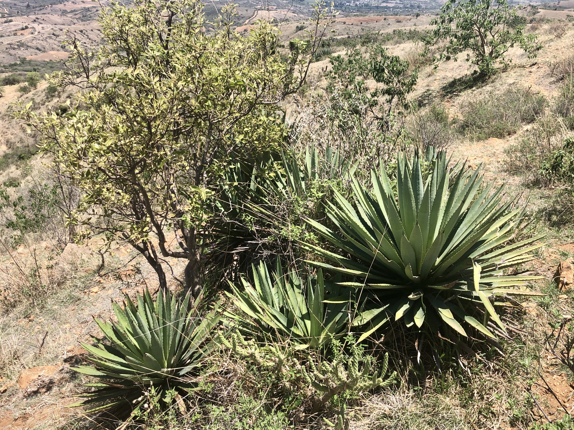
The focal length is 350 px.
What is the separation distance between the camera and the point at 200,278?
4.15 meters

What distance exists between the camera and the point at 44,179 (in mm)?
11305

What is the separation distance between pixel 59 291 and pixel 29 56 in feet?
246

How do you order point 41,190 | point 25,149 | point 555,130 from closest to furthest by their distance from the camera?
point 555,130, point 41,190, point 25,149

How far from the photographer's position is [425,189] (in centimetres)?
282

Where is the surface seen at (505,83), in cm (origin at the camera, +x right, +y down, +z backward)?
(606, -365, -980)

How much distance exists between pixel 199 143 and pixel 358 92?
9.97 ft

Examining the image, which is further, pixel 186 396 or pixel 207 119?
pixel 207 119

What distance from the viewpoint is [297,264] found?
11.5ft

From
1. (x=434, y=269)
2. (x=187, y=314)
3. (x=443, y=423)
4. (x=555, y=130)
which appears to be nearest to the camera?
(x=443, y=423)

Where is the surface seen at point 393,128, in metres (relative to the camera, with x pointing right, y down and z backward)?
(1.58, -1.28, -5.23)

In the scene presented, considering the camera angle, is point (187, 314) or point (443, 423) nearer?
point (443, 423)

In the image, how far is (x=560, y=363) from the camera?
8.07ft

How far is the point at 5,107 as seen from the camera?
1211 inches

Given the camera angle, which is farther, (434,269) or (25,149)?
(25,149)

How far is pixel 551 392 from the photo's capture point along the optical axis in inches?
85.8

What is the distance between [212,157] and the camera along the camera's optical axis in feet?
12.2

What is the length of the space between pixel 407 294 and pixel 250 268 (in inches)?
73.4

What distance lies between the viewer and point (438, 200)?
2.66 m

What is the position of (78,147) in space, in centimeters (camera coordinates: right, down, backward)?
(-153, -50, -261)

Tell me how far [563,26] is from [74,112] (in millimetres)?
16969

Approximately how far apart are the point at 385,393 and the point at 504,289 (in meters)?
1.16

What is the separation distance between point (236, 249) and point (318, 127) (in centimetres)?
203
